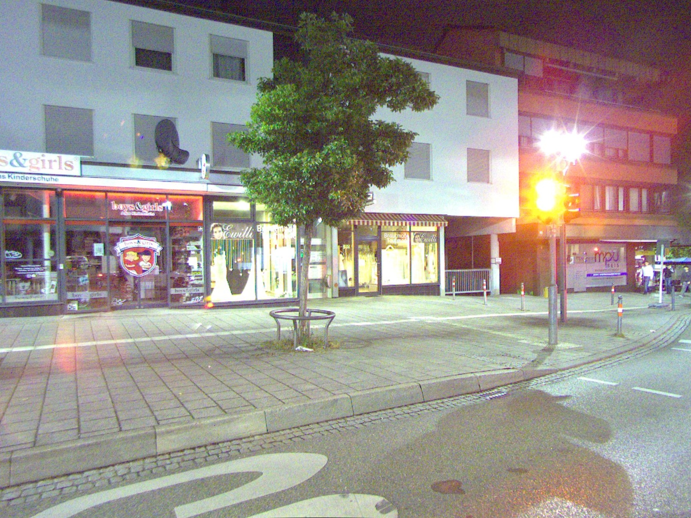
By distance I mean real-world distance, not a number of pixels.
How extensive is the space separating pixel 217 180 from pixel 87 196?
13.0ft

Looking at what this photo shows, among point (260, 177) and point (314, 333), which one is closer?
point (260, 177)

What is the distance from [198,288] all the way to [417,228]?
10384 millimetres

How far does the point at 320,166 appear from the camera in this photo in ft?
20.9

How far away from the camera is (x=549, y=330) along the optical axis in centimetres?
877

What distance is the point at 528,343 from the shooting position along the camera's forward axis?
8319mm

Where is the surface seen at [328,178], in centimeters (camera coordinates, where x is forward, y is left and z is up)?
(633, 26, 114)

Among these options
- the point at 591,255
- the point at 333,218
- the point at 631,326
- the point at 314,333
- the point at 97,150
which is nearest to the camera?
the point at 333,218

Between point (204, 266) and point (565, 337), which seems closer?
point (565, 337)

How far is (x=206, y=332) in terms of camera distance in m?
8.24

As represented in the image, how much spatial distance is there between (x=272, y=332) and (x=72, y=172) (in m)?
6.07

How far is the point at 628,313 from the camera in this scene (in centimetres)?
1439

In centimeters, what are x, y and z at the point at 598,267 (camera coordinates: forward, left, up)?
(2510, -1442, -49)

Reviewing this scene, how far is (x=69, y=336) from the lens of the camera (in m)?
7.40

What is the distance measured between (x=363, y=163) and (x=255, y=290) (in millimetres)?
7794

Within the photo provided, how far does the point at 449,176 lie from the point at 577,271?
35.7ft

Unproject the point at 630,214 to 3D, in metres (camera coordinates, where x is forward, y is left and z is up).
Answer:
(25.99, -16.77, 2.50)

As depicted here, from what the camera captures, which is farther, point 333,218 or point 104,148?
point 104,148

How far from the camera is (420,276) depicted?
19557 mm

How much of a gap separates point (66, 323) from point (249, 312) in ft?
13.1

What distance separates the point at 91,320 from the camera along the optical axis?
902cm

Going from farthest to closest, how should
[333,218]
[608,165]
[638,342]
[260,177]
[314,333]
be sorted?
1. [608,165]
2. [638,342]
3. [314,333]
4. [333,218]
5. [260,177]

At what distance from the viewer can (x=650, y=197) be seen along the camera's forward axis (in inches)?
1067
